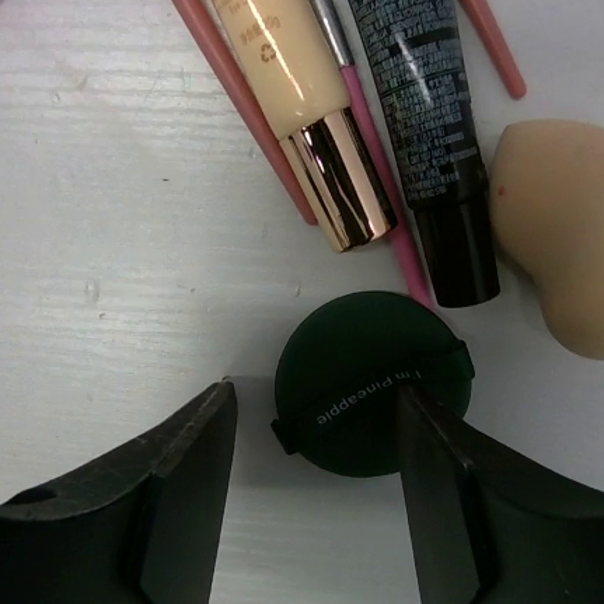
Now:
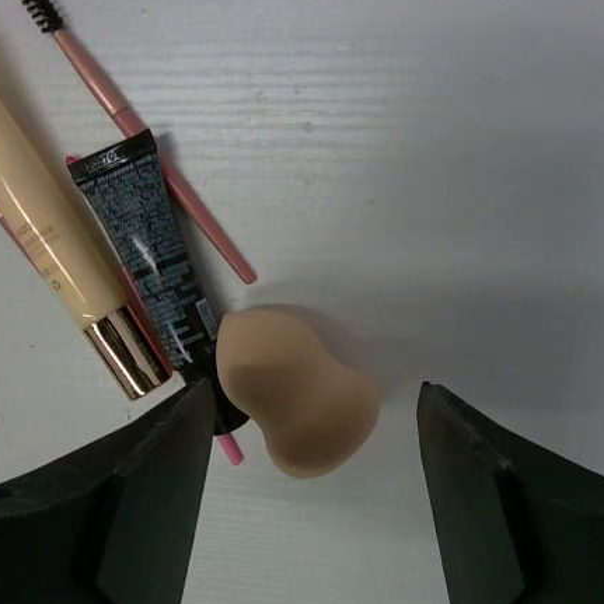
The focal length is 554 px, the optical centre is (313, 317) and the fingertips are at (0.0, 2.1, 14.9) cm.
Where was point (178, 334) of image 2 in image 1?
[448, 144]
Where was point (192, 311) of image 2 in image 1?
[467, 114]
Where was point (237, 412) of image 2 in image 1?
[491, 278]
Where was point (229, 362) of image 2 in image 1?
[524, 186]
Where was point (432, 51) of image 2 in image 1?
out of view
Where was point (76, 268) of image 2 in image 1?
[290, 35]
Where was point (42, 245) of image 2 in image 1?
out of view
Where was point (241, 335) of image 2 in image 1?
[540, 149]
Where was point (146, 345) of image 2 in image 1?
[373, 169]
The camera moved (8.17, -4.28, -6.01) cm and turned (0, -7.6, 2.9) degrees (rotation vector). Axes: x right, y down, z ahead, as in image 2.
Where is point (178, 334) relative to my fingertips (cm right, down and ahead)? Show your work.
Same point in image 1: (448, 144)
Lens distortion: small
With the camera's turn undone = (448, 144) rotated by (0, 7.6, -2.9) degrees = (519, 128)
Disparity in x = 519 - 178 = 341 px
Pixels from centre = 519 - 313 = 206 px
Depth = (focal length · move right - pixels from centre · move ahead) / disparity = (554 · 8.17 - 206 · (-6.01)) / 341 = (4526.18 - (-1238.06)) / 341 = 5764.24 / 341 = 16.9 cm
Right of the camera = (x - centre x) · depth / focal length = (178 - 313) · 16.9 / 554 = -4.1 cm
Down from the camera = (y - centre y) · depth / focal length = (334 - 317) · 16.9 / 554 = 0.5 cm
Offset = (right, down, depth) - fingertips = (-4.1, 0.5, 16.9) - (0.0, 2.1, 14.9) = (-4.1, -1.6, 2.0) cm
Between the fingers? no
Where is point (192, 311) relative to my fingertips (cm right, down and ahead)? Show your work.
Same point in image 1: (467, 114)
Lens distortion: small
With the camera's turn undone = (467, 114) rotated by (0, 7.6, -2.9) degrees = (538, 95)
Disparity in x = 538 - 192 = 346 px
Pixels from centre = 538 - 313 = 225 px
Depth = (focal length · move right - pixels from centre · move ahead) / disparity = (554 · 8.17 - 225 · (-6.01)) / 346 = (4526.18 - (-1352.25)) / 346 = 5878.43 / 346 = 17.0 cm
Right of the camera = (x - centre x) · depth / focal length = (192 - 313) · 17.0 / 554 = -3.7 cm
Down from the camera = (y - centre y) · depth / focal length = (311 - 317) · 17.0 / 554 = -0.2 cm
Offset = (right, down, depth) - fingertips = (-3.7, -0.2, 17.0) - (0.0, 2.1, 14.9) = (-3.7, -2.3, 2.1) cm
Between the fingers? no
